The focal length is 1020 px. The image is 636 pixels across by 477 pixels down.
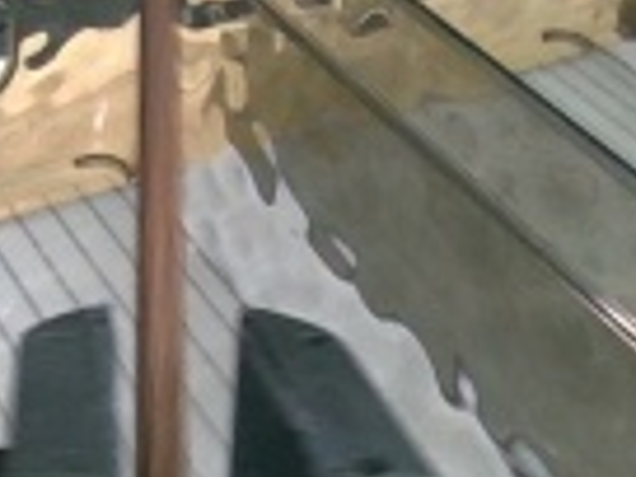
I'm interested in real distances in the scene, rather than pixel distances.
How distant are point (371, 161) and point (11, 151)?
10.8 centimetres

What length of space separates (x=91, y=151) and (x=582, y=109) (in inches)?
6.59

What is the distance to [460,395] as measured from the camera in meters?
0.206

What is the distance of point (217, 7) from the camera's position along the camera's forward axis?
23.7 cm

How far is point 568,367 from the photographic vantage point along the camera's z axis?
182 millimetres

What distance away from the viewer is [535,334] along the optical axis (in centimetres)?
18.6

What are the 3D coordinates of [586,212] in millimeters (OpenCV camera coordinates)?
(49, -4, 210)

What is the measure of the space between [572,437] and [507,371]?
1.6cm

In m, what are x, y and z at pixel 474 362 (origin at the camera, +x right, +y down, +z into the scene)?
(0.028, 0.024, 0.200)

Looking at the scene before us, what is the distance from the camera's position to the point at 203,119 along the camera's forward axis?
252mm

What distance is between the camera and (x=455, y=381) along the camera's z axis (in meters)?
0.205

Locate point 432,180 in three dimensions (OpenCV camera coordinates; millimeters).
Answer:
(20, -10, 196)

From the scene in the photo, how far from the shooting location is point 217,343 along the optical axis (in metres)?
0.248

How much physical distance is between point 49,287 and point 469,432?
0.355ft

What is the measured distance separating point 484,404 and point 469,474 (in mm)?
18

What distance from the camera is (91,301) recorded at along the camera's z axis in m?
0.249

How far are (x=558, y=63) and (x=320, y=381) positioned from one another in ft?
1.006

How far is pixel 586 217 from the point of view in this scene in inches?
8.28
